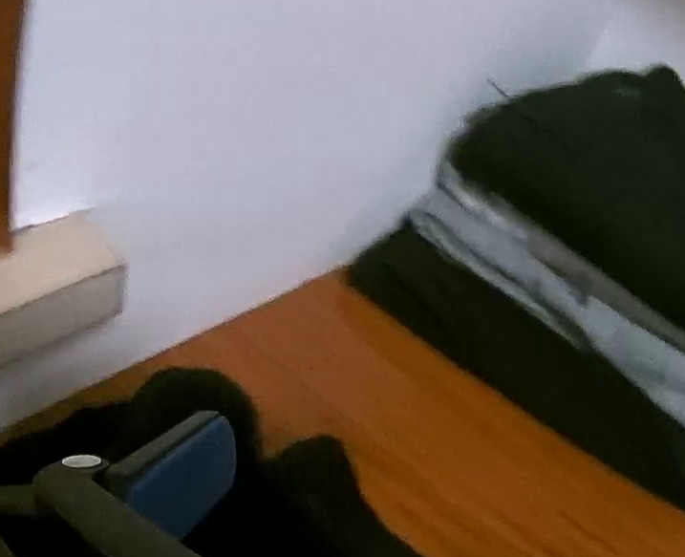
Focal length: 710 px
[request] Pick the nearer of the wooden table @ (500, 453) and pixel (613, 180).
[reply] wooden table @ (500, 453)
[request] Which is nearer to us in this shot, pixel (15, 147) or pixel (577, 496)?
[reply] pixel (15, 147)
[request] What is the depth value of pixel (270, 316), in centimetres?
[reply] 42.8
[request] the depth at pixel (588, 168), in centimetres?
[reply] 46.9
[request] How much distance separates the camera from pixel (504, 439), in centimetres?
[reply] 40.7
